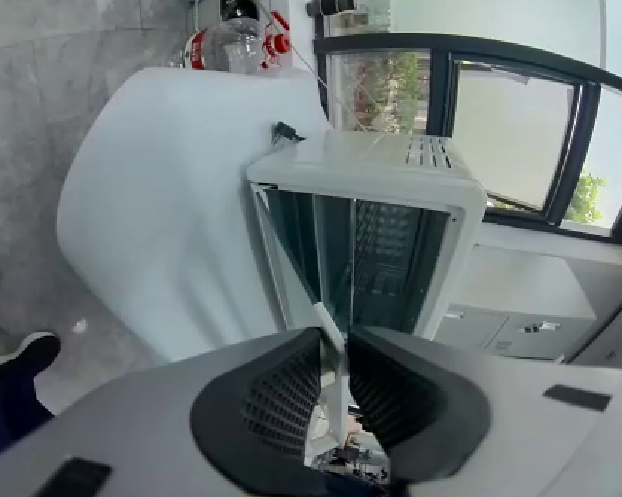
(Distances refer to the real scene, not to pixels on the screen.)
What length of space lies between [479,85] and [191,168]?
1.48 meters

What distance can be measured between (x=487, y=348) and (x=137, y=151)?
4.209 feet

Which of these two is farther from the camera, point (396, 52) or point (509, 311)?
point (396, 52)

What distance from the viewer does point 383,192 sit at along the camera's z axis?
198 mm

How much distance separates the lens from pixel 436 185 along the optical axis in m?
0.17

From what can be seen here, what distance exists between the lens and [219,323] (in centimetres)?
29.8

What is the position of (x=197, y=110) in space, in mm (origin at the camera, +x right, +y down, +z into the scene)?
(-125, -143, 202)

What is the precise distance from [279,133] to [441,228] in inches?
10.19

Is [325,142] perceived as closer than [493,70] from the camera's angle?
Yes

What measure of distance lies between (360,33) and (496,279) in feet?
4.68

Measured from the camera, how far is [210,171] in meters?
0.24

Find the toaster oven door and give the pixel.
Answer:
(296,264)

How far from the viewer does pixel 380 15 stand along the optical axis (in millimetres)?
779

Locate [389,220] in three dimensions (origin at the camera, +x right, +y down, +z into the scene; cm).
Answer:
(17.6, -6.0, 48.3)

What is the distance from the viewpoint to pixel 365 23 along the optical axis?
0.84 metres

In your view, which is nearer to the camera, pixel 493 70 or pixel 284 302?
pixel 284 302

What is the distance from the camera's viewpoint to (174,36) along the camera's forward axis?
632 millimetres

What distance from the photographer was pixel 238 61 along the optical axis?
603 millimetres
